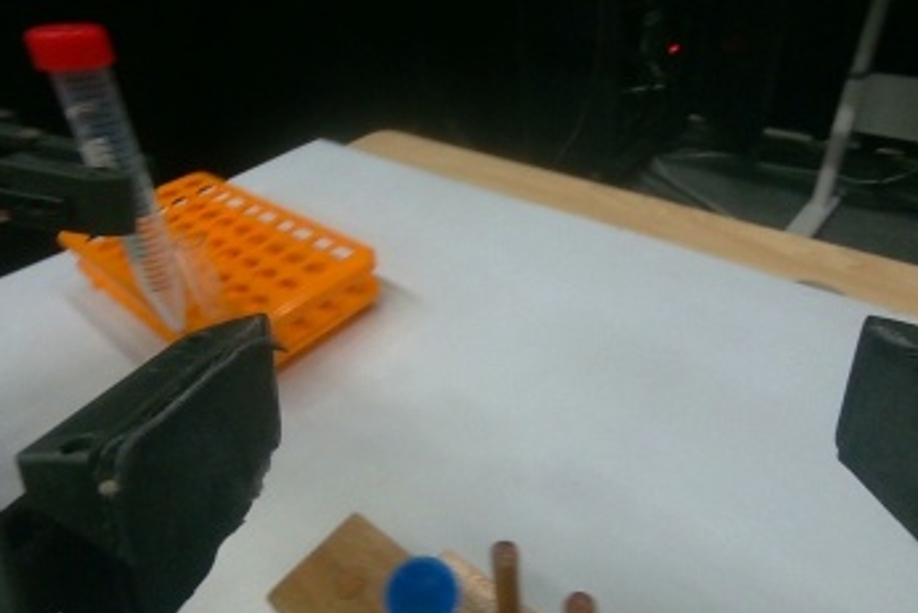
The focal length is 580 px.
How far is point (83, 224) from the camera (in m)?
0.203
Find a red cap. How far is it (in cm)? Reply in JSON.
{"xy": [70, 46], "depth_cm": 18.5}
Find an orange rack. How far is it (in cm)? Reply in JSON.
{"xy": [266, 261], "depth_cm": 38.7}
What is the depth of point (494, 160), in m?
0.648
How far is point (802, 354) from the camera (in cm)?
34.8
